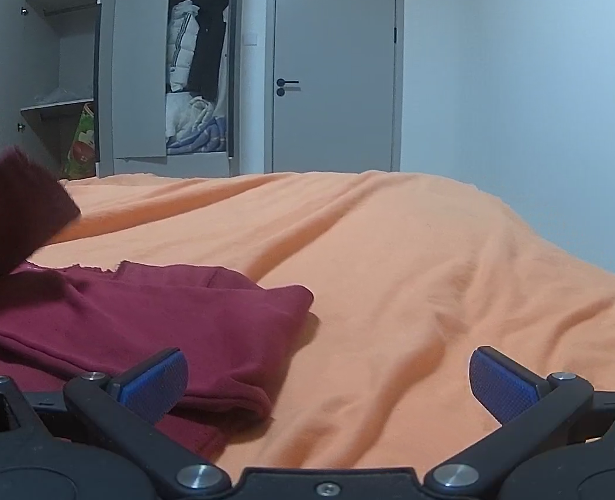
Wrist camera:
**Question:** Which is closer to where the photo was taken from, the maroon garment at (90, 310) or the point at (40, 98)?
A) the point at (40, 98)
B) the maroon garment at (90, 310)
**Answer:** B

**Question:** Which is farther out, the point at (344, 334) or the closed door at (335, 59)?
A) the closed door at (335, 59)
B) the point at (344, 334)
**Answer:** A

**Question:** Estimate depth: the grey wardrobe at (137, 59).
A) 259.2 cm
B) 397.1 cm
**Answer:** A

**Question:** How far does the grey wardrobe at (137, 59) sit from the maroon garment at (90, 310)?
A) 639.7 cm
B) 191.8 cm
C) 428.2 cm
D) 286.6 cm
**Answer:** D

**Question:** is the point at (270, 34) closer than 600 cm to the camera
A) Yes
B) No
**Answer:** A

